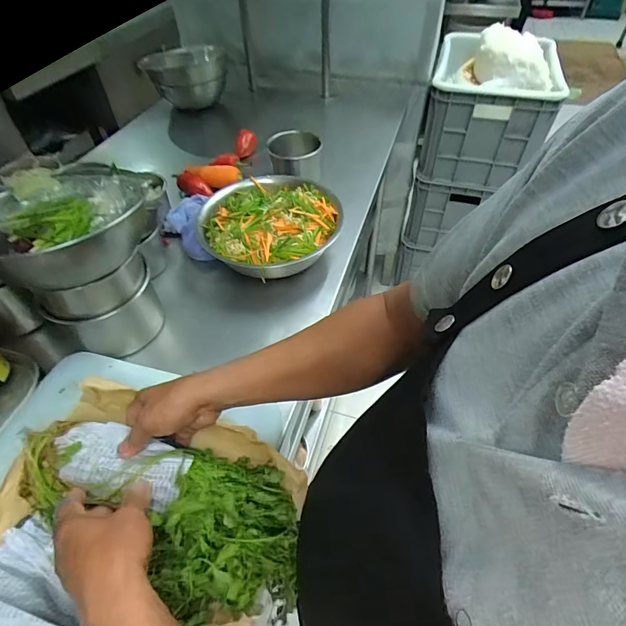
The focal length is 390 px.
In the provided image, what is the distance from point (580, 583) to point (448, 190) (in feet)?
4.345

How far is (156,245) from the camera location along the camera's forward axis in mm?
705

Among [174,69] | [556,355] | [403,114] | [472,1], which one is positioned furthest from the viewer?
[472,1]

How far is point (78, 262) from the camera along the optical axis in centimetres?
44.0

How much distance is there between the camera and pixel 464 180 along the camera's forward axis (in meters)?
1.252

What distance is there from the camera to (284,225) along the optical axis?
0.658 metres

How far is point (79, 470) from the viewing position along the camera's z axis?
1.322ft

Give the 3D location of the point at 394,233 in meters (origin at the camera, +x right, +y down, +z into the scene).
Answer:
(0.321, -0.315, 1.547)

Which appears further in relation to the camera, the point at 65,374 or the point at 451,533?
the point at 65,374

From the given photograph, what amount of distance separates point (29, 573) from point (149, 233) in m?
0.474

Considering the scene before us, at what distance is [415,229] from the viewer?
4.738ft

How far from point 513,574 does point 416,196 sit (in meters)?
1.344

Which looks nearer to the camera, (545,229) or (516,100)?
(545,229)

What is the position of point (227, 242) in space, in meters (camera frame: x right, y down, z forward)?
(-0.142, -0.116, 0.650)

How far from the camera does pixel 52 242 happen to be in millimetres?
443

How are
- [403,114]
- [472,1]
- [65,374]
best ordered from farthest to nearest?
[472,1]
[403,114]
[65,374]

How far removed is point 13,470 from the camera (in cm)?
43.7

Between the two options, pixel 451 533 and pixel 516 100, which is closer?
pixel 451 533

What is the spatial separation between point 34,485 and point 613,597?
493mm

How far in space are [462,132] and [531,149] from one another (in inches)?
7.91

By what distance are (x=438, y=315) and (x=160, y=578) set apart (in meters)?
0.350

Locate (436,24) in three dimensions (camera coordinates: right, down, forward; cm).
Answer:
(33.6, -78.6, 106.8)

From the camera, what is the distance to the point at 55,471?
1.327ft
